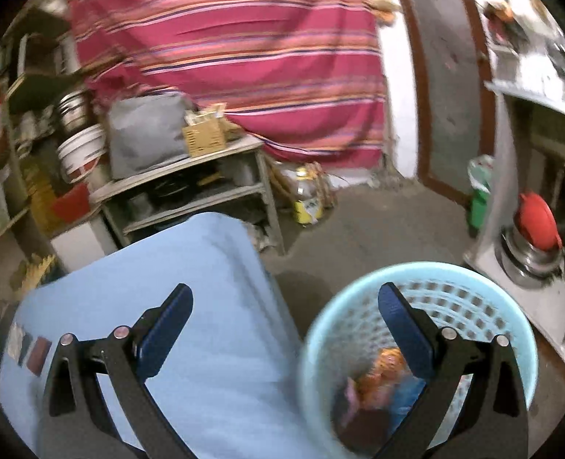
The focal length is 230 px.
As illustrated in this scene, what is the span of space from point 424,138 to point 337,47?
84.6 centimetres

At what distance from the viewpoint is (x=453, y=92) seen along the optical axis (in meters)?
0.87

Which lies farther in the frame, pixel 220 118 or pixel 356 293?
pixel 220 118

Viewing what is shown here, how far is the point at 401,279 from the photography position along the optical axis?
0.23 meters

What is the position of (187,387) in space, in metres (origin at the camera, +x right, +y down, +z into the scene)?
(-0.094, 0.159, 0.171)

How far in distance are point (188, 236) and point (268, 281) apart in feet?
0.61

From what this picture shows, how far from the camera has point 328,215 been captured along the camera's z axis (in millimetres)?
1344

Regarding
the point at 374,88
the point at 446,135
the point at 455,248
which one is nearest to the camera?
the point at 455,248

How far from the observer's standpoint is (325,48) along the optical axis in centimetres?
99.9

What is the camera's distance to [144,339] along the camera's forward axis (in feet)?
0.21

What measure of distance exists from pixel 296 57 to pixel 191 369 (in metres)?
1.38

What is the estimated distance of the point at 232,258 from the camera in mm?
346

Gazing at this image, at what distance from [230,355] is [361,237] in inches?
40.50

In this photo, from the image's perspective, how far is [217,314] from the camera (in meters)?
0.25

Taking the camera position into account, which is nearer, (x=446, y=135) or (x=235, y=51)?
(x=235, y=51)

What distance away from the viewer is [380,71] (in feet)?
3.72

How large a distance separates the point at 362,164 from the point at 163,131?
126.3 cm

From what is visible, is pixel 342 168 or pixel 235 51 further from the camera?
pixel 342 168

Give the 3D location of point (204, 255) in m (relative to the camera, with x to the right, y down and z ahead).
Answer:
(-0.128, 0.043, 0.354)

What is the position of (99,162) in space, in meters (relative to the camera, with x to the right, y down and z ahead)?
(-0.930, -0.329, 0.827)

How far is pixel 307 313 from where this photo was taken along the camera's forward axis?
819 millimetres

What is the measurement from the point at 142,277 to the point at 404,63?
179.4cm

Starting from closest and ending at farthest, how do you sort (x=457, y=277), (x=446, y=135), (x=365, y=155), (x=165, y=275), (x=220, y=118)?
(x=457, y=277) < (x=165, y=275) < (x=220, y=118) < (x=446, y=135) < (x=365, y=155)
